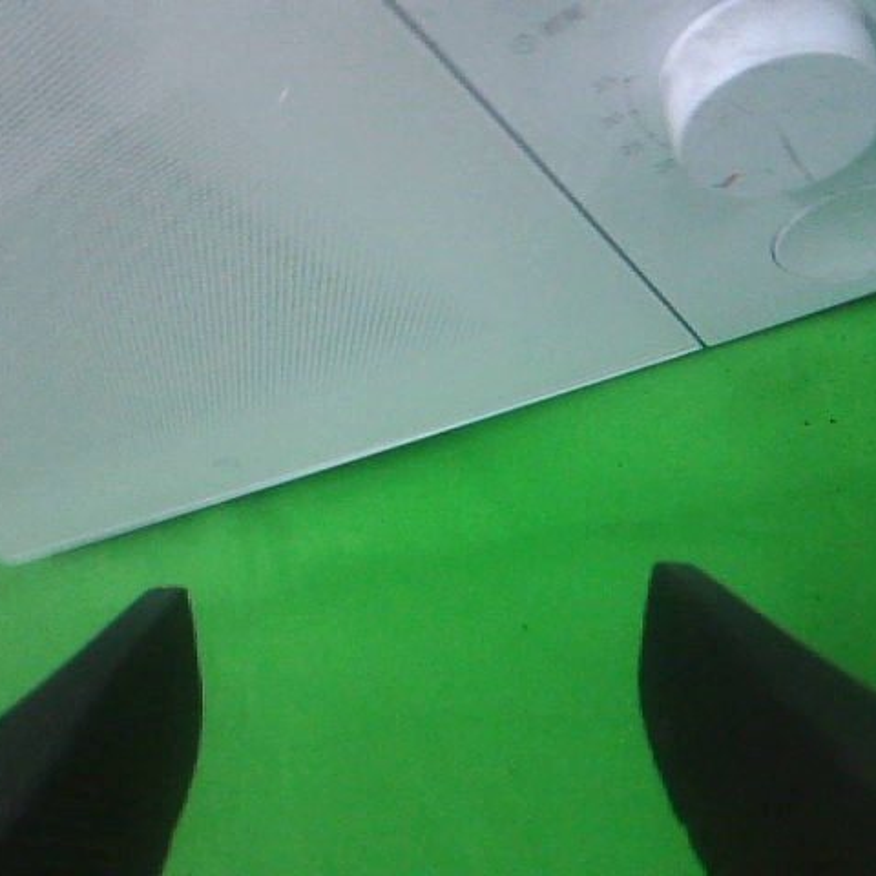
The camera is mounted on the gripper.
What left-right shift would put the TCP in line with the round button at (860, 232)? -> right: 101 mm
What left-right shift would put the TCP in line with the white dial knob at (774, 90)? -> right: 64 mm
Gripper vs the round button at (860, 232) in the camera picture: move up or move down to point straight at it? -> up
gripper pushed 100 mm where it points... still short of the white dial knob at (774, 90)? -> no
